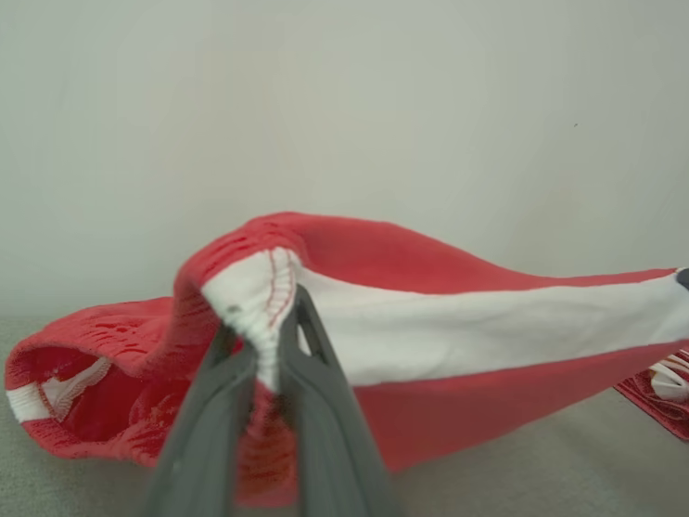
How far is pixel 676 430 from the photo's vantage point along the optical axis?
0.378m

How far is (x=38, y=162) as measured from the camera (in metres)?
0.328

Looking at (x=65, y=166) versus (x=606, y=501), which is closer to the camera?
(x=606, y=501)

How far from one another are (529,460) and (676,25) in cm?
58.2

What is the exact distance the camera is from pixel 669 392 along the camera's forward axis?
0.381 m

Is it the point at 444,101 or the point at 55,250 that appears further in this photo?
the point at 444,101

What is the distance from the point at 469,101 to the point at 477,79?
24 millimetres

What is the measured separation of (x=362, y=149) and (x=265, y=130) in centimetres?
11.6

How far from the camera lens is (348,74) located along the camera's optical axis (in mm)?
447

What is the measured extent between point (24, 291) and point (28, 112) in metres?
0.161

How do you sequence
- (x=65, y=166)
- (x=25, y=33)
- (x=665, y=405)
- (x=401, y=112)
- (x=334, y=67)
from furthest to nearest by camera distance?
1. (x=401, y=112)
2. (x=334, y=67)
3. (x=665, y=405)
4. (x=65, y=166)
5. (x=25, y=33)

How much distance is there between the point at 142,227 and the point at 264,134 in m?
0.147

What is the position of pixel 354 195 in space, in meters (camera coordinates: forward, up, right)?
(0.523, 0.071, 0.010)

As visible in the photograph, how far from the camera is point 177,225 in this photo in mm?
422

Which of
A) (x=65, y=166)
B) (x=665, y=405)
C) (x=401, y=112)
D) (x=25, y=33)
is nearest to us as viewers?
(x=25, y=33)

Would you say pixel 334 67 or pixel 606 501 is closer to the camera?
pixel 606 501

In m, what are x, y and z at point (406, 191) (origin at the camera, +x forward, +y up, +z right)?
(0.557, 0.079, 0.070)

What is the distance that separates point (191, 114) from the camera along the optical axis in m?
0.382

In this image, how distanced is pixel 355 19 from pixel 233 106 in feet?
0.462

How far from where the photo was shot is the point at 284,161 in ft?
1.493

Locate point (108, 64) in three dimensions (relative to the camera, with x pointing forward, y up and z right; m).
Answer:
(0.327, 0.154, -0.184)

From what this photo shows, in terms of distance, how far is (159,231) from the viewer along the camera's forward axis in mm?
413

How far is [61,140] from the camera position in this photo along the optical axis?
1.084 ft
